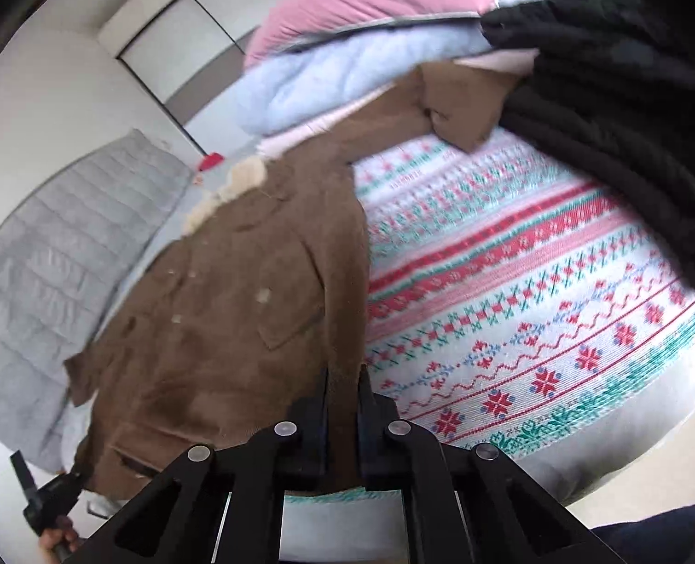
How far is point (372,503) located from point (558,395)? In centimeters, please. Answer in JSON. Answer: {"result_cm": 11}
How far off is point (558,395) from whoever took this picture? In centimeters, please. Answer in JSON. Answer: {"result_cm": 10}
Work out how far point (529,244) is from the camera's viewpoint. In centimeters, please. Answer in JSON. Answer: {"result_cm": 17}
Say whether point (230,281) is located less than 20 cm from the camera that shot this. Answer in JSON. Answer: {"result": false}
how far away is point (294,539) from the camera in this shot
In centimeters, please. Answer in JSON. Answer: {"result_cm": 11}
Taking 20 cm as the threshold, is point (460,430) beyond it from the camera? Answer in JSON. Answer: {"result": false}
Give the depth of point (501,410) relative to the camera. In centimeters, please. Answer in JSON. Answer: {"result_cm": 11}
